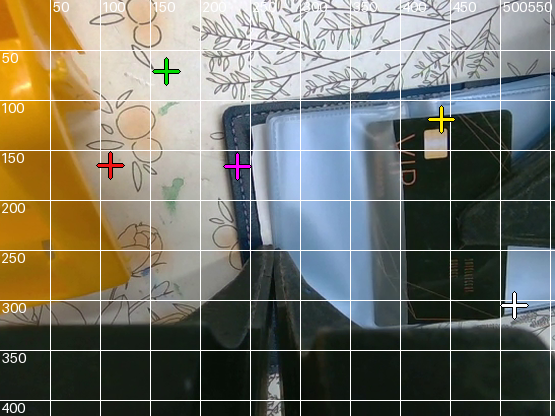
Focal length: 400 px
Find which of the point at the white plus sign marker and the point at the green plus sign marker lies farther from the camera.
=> The point at the white plus sign marker
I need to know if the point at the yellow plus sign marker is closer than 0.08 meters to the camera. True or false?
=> False
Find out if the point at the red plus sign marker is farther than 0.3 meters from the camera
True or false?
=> False
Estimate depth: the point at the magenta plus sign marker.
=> Around 0.145 meters
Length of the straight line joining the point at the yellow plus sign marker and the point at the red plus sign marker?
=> Around 0.122 meters
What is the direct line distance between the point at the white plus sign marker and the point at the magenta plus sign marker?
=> Around 0.140 meters
